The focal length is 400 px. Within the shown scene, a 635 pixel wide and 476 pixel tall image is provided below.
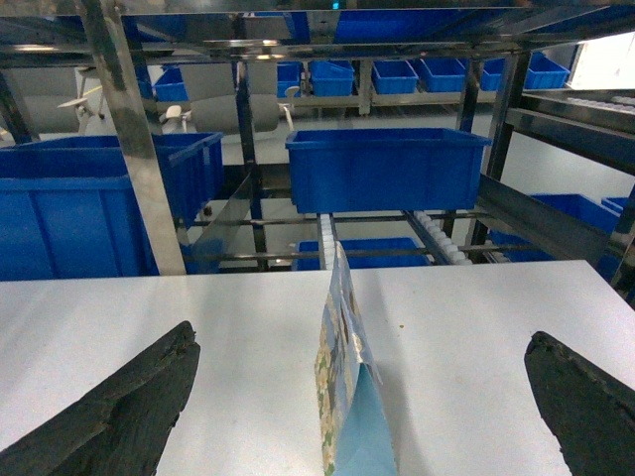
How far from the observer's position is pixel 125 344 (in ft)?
1.461

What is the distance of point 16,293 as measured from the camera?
1.699 ft

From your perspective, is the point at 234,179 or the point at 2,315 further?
the point at 234,179

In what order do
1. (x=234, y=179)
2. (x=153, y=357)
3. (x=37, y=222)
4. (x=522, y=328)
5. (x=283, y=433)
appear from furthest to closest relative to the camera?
(x=234, y=179) > (x=37, y=222) > (x=522, y=328) > (x=283, y=433) > (x=153, y=357)

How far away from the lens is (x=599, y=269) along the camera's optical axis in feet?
2.084

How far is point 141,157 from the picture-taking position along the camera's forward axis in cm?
45.2

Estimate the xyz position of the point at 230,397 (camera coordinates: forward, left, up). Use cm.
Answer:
(38.5, 9.2, -14.7)

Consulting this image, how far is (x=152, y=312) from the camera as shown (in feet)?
1.593

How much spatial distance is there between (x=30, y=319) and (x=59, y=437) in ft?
1.732

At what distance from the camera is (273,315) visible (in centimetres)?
47.6

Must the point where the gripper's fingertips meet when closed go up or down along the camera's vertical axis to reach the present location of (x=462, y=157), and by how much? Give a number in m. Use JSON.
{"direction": "up", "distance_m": 0.229}

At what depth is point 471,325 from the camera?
458 mm

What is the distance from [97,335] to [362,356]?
0.369 m

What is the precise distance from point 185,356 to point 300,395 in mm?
312

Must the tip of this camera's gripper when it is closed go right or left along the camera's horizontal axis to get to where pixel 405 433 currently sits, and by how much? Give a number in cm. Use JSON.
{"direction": "right", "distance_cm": 6.0}

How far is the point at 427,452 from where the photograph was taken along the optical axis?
33.3 cm

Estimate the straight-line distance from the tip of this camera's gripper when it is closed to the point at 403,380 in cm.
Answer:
32.2

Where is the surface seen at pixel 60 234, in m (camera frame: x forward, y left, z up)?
(0.583, 0.391, 0.016)

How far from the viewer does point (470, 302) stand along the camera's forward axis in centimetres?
48.9

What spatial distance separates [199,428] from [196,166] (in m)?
0.698

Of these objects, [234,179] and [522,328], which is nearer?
[522,328]

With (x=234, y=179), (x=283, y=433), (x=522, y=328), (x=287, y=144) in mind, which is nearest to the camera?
(x=283, y=433)

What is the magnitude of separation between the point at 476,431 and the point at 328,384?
136mm

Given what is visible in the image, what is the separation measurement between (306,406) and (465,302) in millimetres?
236

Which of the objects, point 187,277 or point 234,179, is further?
point 234,179

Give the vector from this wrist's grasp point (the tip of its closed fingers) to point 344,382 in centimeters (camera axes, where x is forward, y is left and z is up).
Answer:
(17.3, -0.4, -7.1)

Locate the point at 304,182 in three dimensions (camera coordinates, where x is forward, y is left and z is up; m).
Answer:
(0.939, 0.052, 0.147)
